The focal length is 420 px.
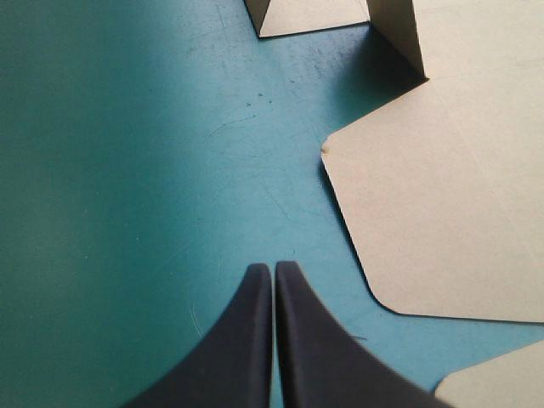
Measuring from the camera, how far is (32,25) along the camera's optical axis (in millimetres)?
379

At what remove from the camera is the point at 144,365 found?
0.219 meters

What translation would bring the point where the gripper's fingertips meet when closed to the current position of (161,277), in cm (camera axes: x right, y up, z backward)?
(-6.4, -2.4, -12.7)

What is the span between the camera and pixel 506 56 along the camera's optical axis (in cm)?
36.8

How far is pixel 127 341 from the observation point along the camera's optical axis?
0.742 ft

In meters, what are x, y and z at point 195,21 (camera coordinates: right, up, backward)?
(-0.067, 0.148, -0.388)

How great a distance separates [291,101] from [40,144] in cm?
18.7

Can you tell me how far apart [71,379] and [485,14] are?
44.4 centimetres

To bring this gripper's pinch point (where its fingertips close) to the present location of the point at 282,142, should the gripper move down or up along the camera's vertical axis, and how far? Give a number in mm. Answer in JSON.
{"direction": "up", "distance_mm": 61}

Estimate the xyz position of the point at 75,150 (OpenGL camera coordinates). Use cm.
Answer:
(-13.7, 2.3, -29.9)

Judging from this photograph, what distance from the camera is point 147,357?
0.222m

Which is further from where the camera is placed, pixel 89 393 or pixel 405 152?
pixel 405 152

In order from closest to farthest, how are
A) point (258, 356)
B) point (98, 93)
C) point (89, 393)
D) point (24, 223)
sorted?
1. point (258, 356)
2. point (89, 393)
3. point (24, 223)
4. point (98, 93)

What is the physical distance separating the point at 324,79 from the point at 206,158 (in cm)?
12.3

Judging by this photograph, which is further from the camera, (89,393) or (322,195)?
(322,195)

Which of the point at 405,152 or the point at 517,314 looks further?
the point at 405,152

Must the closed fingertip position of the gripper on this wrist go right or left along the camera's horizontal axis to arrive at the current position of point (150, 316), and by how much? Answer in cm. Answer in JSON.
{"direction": "left", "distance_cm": 6.7}

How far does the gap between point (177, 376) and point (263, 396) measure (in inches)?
0.55

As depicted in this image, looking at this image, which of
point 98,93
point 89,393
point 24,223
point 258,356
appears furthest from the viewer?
point 98,93

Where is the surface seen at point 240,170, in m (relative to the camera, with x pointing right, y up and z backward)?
(-0.019, 0.009, -0.292)

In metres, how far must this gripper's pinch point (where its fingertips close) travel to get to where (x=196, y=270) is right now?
0.138

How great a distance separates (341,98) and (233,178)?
0.115 meters

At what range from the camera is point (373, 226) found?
10.57 inches

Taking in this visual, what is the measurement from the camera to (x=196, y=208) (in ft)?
0.898

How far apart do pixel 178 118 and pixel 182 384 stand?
0.272 meters

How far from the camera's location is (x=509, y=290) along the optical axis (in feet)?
0.809

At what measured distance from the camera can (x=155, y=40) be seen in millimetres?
371
